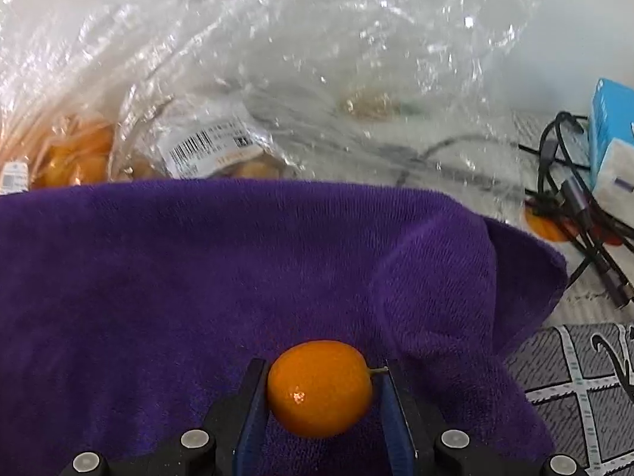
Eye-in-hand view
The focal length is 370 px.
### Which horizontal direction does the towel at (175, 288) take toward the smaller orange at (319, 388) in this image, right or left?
right

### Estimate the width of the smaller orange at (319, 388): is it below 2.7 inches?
yes

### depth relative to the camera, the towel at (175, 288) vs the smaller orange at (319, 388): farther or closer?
farther

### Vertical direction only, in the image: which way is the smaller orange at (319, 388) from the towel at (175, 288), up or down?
down

